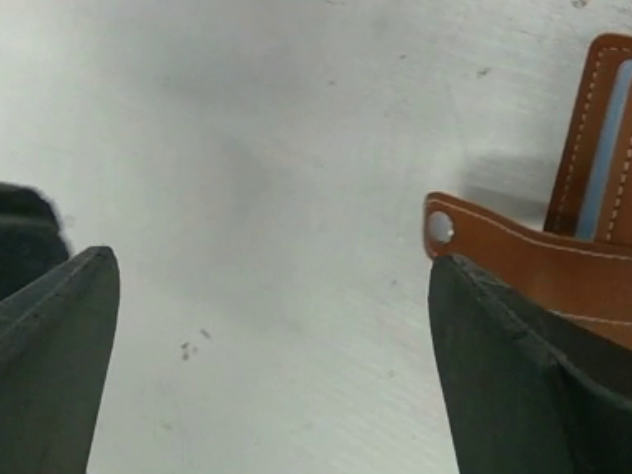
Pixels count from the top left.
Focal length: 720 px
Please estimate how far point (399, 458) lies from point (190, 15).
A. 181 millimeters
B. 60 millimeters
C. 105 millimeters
A. 181 millimeters
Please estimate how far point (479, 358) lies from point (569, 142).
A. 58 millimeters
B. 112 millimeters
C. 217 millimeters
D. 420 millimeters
B. 112 millimeters
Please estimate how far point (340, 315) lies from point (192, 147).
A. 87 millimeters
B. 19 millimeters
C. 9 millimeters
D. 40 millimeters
A. 87 millimeters
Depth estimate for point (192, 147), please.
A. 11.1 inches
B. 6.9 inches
A. 11.1 inches
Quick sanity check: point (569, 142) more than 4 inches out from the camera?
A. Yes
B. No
A. Yes
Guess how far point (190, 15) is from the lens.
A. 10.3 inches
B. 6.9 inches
A. 10.3 inches
